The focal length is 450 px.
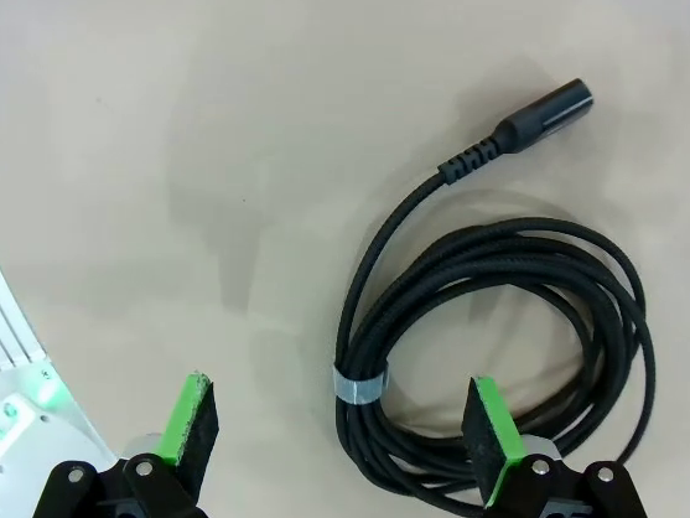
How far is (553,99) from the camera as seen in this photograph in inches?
4.92

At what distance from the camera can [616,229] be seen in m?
0.15

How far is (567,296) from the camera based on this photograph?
161mm

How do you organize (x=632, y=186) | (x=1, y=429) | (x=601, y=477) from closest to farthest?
1. (x=601, y=477)
2. (x=632, y=186)
3. (x=1, y=429)

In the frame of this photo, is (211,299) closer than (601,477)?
No

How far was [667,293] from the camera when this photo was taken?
16.1 cm

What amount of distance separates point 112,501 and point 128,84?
0.429 feet

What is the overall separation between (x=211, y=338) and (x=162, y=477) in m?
0.09

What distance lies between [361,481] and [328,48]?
0.619 ft

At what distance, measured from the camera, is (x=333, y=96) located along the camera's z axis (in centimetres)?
13.9

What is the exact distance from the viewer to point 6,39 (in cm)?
12.8

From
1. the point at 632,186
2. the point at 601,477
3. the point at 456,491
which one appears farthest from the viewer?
the point at 456,491

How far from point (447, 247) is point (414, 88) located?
5.3 centimetres

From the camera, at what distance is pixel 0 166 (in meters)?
0.15

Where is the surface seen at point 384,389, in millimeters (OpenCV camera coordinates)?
(15, 49, 165)

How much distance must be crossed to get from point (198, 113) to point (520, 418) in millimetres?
181

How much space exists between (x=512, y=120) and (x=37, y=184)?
0.18 m

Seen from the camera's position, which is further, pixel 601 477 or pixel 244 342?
pixel 244 342

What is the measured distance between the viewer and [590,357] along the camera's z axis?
0.17 metres

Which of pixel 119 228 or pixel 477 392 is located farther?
pixel 119 228

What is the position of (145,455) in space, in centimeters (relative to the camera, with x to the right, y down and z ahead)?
(-4.7, 4.6, 9.2)

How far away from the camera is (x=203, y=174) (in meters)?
0.15

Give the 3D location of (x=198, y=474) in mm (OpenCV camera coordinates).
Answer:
(-39, 58, 107)
